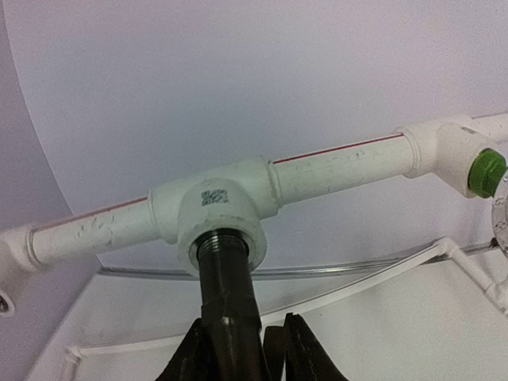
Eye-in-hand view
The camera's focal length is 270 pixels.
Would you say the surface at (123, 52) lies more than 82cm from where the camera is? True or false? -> false
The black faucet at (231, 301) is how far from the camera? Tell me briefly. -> Roughly 8.3cm.
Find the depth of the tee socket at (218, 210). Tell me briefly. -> Looks like 11.0cm.
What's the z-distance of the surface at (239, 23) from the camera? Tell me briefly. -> It's about 39.4cm away.
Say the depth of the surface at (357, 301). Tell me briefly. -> 47.7cm, roughly.
